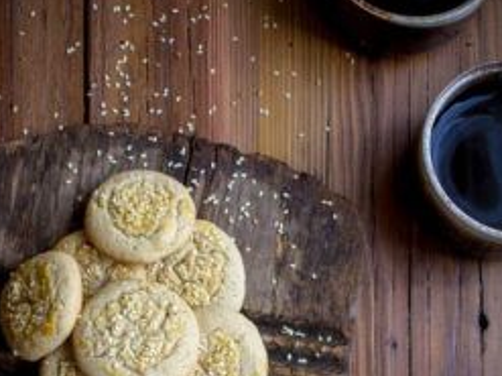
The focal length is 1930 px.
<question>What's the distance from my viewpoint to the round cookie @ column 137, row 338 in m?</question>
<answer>Somewhere near 0.873m.</answer>
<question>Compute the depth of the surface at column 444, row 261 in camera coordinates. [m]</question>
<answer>0.936m, roughly.</answer>
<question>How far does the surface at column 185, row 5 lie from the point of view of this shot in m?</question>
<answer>It's roughly 0.958m from the lens.</answer>
